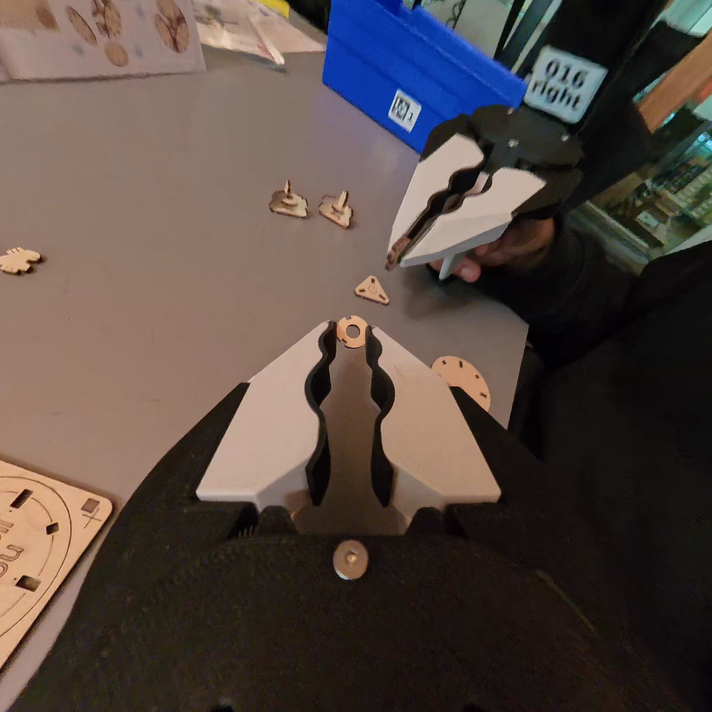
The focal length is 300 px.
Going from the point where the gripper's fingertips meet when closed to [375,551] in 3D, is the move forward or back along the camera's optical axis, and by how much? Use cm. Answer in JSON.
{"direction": "back", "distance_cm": 10.1}

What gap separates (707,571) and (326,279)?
0.914 ft

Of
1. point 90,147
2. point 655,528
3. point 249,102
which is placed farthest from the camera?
point 249,102

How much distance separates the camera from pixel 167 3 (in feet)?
0.906

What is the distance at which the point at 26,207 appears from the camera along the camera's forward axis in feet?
0.563

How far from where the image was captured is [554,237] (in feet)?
0.806

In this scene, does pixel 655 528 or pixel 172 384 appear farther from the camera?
pixel 655 528

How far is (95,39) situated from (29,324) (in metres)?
0.268

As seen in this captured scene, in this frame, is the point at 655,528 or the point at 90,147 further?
the point at 90,147

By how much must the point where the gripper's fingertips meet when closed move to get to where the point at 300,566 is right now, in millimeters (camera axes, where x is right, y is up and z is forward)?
(-9, -49, -103)

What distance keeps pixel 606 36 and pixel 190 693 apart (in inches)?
10.97

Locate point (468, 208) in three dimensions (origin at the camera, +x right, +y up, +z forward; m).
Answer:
(0.057, 0.076, 0.153)

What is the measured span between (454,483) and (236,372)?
5.42 inches

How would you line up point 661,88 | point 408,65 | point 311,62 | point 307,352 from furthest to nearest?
1. point 661,88
2. point 311,62
3. point 408,65
4. point 307,352

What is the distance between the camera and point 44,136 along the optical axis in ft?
0.663

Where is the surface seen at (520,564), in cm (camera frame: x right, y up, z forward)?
(2.9, -3.7, 5.3)

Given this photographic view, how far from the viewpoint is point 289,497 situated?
0.066 meters

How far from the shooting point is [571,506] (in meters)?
0.199

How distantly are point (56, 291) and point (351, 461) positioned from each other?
17.9cm

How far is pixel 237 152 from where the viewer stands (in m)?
0.273

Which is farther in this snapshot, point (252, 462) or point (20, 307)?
point (20, 307)

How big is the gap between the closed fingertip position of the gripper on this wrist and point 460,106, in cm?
39.4

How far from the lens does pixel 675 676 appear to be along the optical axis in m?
0.139

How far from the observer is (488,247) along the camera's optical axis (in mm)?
221

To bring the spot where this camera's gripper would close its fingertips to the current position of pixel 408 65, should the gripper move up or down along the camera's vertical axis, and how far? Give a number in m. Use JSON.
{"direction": "up", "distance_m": 0.348}

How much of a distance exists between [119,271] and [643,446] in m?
0.356

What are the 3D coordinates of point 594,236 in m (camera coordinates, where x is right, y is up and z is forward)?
(0.228, 0.114, 0.285)
